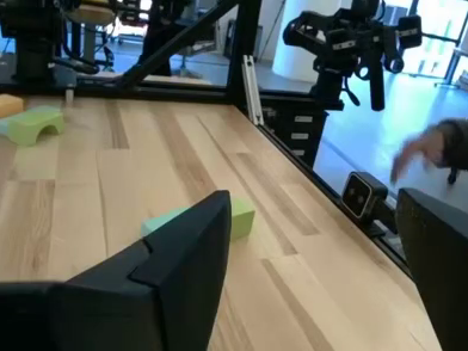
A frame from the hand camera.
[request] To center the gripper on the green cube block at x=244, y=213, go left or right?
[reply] For alignment with the green cube block at x=244, y=213, the direction of travel is left.
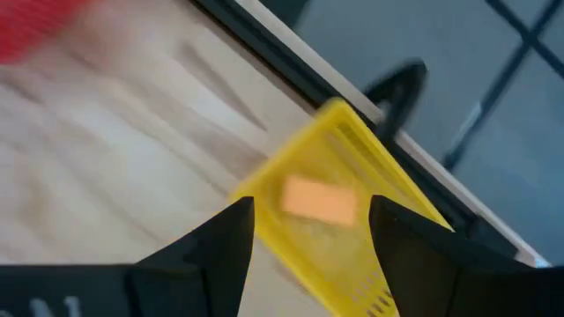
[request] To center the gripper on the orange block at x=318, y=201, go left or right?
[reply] For alignment with the orange block at x=318, y=201, the direction of travel is right.
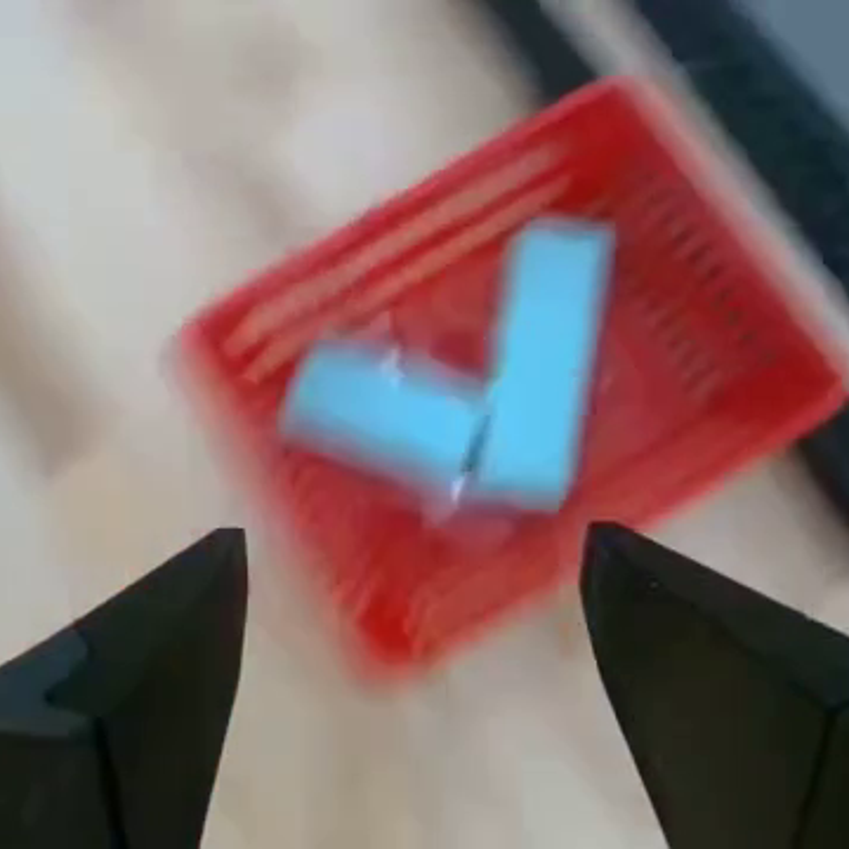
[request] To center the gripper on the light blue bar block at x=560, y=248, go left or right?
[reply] For alignment with the light blue bar block at x=560, y=248, the direction of travel is right.
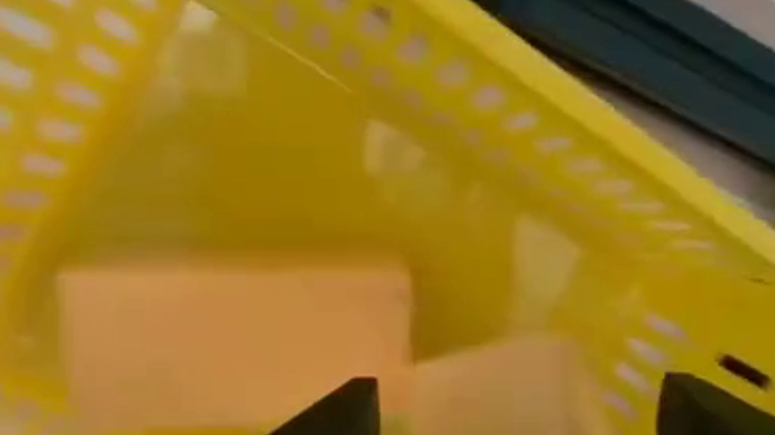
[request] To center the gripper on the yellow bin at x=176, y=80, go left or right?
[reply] For alignment with the yellow bin at x=176, y=80, the direction of travel is left.
